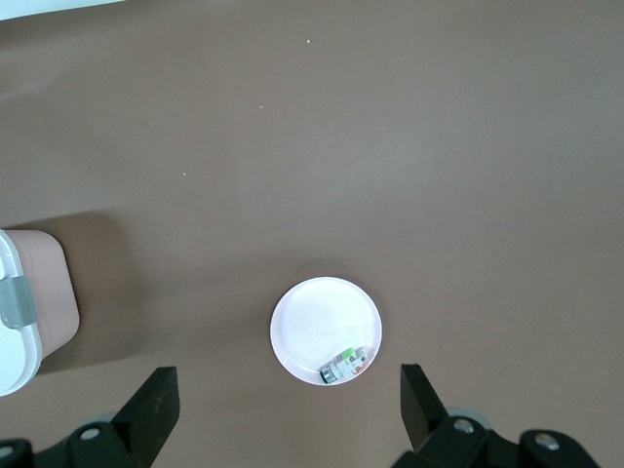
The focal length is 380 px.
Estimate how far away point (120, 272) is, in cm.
63.3
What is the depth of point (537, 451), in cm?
9.1
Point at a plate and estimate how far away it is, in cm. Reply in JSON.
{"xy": [326, 316], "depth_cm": 63.1}
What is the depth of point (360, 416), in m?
0.652
